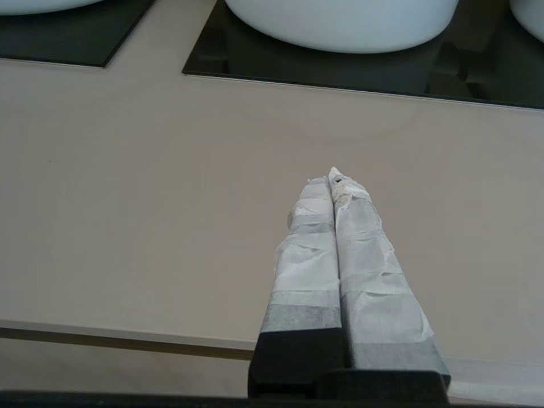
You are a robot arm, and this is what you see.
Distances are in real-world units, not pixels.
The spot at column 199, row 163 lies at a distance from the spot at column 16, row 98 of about 19 centimeters.
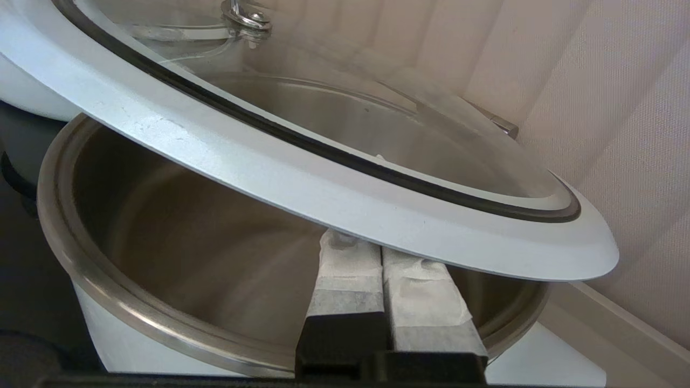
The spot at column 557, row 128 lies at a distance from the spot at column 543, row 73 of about 6 centimeters.
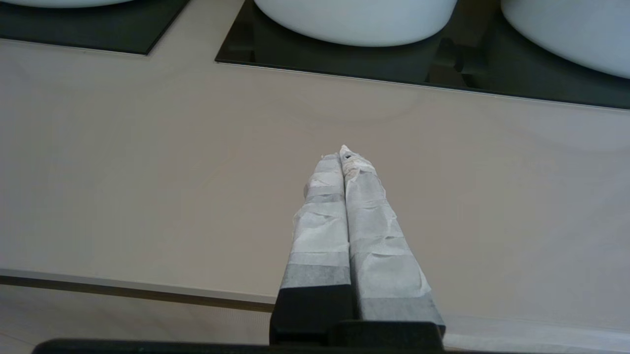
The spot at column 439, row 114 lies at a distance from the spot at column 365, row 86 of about 8 centimeters.
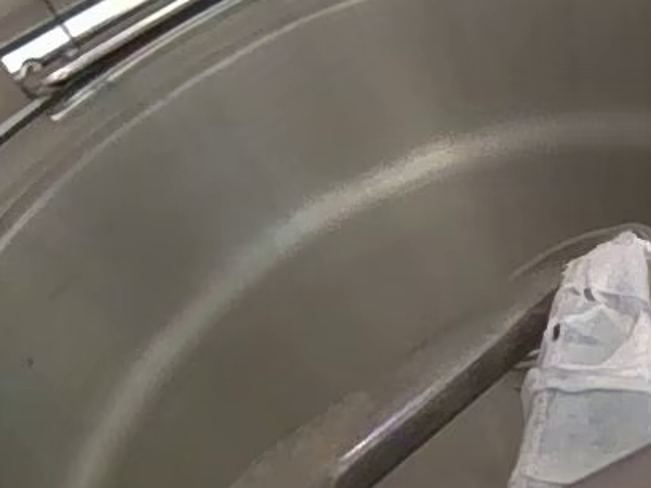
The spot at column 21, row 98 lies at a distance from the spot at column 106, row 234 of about 10 centimeters.
